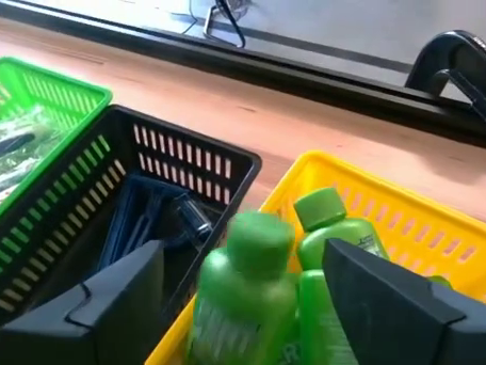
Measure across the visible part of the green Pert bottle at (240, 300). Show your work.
True size: about 3.8 cm
Endpoints: (197, 293), (295, 310)
Size in the image = sqrt((295 - 197)^2 + (310 - 293)^2) = 99 px
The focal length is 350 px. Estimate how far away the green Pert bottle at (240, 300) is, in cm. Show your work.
Distance from the camera = focal length * true size / size in the image = 350 * 3.8 / 99 = 13.4 cm
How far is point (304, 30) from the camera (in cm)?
181.2
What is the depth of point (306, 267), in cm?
15.0
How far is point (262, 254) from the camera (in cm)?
12.6
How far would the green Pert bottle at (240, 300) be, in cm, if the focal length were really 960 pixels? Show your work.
Distance from the camera = focal length * true size / size in the image = 960 * 3.8 / 99 = 36.8 cm
